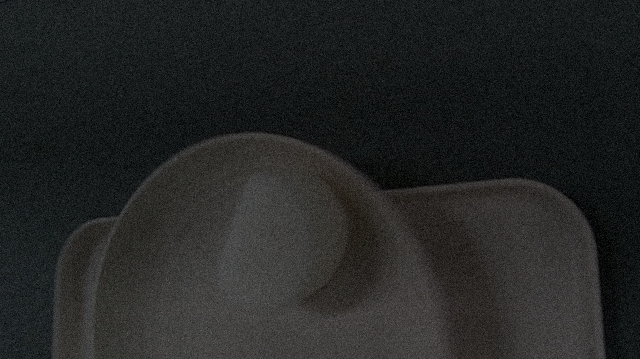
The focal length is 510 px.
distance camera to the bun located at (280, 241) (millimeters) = 212
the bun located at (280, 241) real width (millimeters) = 52
